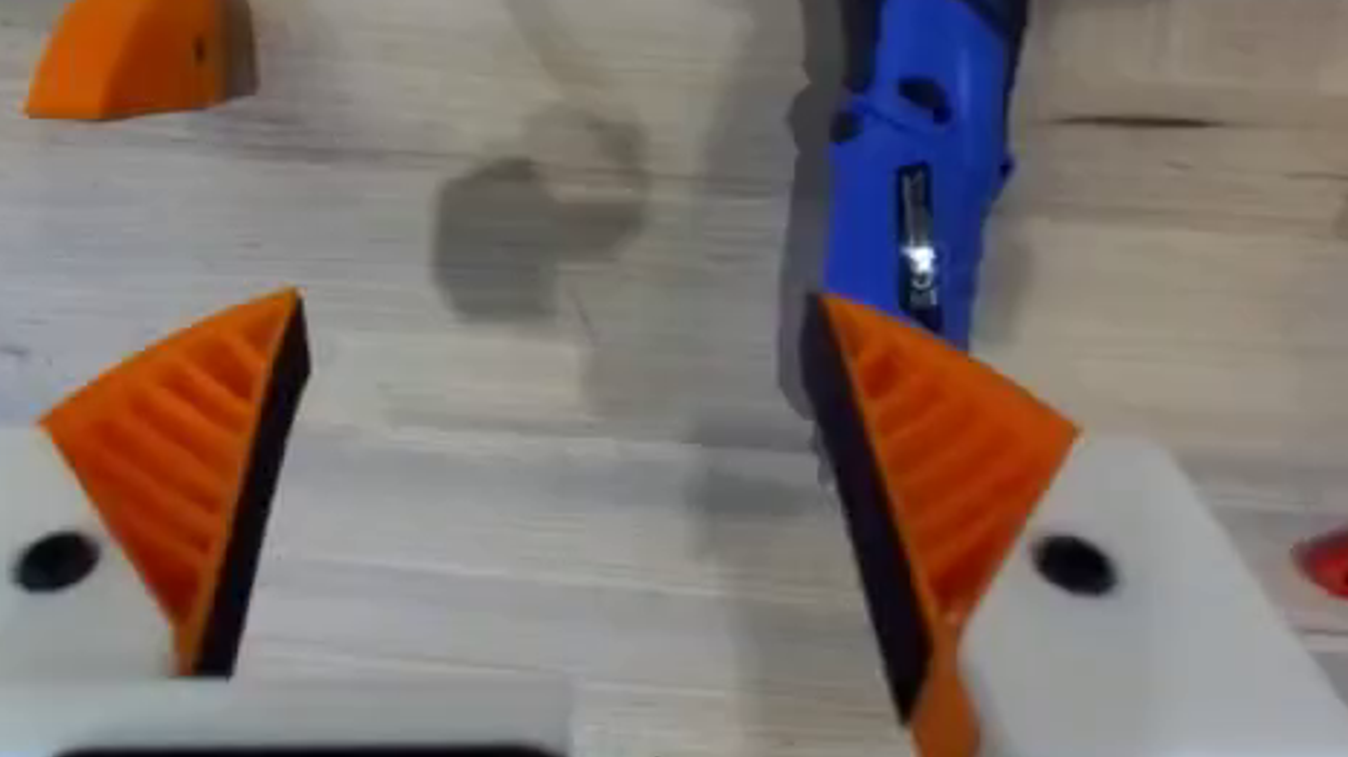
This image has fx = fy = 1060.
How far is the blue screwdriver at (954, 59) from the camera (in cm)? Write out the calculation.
Actual span ≈ 4.8 cm
Edge pixels: (847, 48), (1017, 67)
Span in the image = √((1017 − 847)² + (67 − 48)²) = 171 px
Depth = focal length × actual span / span in the image = 1060 × 4.8 / 171 = 29.8 cm
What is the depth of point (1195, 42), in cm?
33.5
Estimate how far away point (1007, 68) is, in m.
0.307
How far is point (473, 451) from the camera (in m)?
0.377
